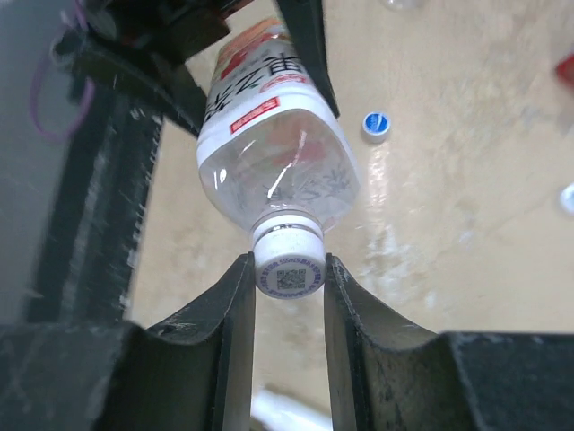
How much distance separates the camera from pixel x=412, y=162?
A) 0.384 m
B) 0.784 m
A
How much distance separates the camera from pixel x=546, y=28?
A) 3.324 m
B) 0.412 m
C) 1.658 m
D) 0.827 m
B
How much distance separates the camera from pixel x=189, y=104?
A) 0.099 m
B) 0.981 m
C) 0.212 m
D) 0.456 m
C
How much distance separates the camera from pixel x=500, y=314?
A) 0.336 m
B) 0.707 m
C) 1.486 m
A
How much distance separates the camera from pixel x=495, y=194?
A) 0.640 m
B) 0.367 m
B
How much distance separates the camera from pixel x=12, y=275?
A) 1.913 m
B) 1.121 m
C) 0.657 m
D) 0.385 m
D
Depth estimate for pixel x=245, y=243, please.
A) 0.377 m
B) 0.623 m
A
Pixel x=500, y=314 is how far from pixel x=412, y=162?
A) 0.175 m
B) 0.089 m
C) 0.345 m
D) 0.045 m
A
